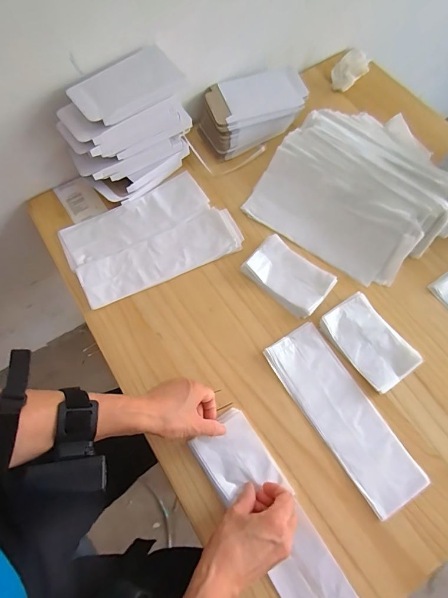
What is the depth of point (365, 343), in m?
0.483
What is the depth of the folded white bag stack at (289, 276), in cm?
53.2
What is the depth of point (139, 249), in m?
0.578
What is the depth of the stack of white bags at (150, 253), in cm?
55.7
